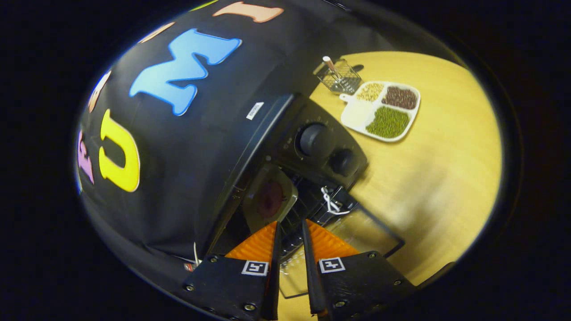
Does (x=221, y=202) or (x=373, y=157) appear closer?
(x=221, y=202)

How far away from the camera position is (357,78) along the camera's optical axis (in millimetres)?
260

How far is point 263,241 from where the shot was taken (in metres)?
0.096

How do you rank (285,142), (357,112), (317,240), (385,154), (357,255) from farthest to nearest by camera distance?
1. (357,112)
2. (385,154)
3. (285,142)
4. (317,240)
5. (357,255)

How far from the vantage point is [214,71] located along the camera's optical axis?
0.295 metres

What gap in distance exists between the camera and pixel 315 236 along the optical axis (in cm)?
10.1

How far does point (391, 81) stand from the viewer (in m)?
0.208

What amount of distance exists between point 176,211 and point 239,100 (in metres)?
0.547

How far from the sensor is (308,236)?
9.9cm

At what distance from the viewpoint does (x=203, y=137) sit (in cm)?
38.0

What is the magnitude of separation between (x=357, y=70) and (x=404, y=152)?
343 mm

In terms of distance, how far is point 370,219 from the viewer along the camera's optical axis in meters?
0.180

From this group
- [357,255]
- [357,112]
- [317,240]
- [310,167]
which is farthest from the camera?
[357,112]

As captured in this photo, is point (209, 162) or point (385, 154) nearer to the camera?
point (385, 154)

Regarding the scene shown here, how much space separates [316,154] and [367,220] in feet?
0.522

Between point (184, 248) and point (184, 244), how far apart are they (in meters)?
0.039

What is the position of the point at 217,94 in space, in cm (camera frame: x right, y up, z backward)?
(-20.2, 23.1, -33.8)

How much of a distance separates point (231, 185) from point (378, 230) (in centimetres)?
21.4

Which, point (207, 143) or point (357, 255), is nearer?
point (357, 255)

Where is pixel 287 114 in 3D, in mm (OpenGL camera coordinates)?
(1, 45, -111)

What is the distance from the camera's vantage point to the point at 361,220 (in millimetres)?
190

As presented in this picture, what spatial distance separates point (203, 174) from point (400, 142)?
1.781 ft

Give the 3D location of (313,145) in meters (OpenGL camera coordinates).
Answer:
(0.024, 0.018, -0.123)
